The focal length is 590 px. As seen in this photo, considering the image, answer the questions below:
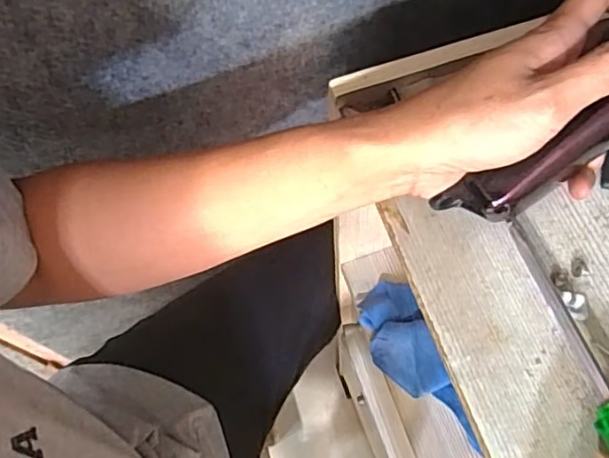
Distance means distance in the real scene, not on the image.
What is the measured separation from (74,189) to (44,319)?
491 millimetres

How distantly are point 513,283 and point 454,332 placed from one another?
0.042 m

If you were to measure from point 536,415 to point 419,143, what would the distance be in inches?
5.64

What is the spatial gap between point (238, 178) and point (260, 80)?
0.206 m

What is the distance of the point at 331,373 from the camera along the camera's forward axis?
1.159m

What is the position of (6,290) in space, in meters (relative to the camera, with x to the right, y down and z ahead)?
(-0.177, 0.037, 0.365)

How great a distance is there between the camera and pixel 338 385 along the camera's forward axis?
115.7 centimetres

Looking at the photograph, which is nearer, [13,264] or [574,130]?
[574,130]

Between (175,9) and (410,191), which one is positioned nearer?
(410,191)

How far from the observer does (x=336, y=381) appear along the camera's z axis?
3.797ft

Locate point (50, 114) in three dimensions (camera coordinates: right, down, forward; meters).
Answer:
(-0.192, -0.087, 0.462)

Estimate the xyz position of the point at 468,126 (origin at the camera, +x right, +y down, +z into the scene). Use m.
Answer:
(0.076, -0.047, 0.269)

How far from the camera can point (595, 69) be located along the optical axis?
0.848ft

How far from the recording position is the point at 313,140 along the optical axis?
303 mm

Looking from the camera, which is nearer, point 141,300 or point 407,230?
point 407,230

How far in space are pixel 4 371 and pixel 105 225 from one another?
0.312ft

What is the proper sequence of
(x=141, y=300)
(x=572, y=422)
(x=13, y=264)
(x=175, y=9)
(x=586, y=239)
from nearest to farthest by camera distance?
(x=572, y=422), (x=586, y=239), (x=13, y=264), (x=175, y=9), (x=141, y=300)

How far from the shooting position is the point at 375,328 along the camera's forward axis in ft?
1.873

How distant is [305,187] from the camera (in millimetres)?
316

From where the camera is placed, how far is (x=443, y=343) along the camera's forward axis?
0.991ft

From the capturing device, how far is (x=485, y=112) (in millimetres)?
267

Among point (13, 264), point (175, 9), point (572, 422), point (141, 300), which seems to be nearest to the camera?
point (572, 422)

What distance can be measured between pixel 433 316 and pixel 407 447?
1.774ft
